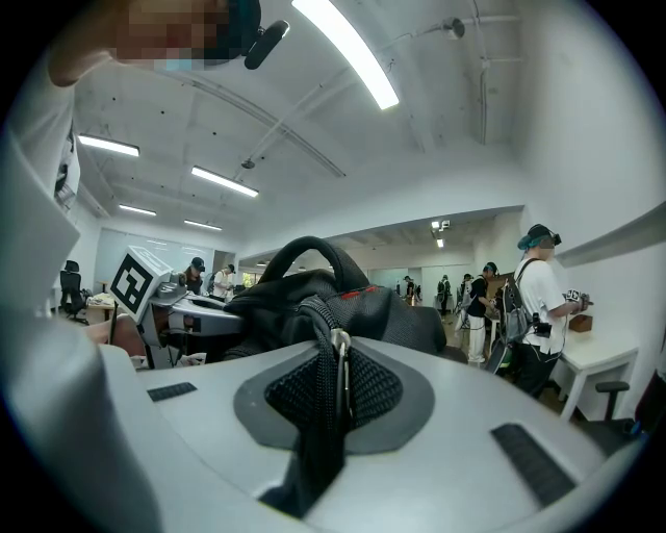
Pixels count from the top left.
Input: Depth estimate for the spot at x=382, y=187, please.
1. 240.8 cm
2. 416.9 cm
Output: 1. 240.8 cm
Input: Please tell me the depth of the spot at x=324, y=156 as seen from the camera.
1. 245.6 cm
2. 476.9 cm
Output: 1. 245.6 cm
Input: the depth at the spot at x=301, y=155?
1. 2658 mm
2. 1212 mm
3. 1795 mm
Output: 1. 2658 mm
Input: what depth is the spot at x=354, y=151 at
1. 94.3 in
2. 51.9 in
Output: 1. 94.3 in
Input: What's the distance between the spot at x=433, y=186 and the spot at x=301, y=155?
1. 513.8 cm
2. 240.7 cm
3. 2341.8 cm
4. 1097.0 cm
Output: 2. 240.7 cm
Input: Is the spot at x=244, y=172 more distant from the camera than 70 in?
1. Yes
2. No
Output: 1. Yes
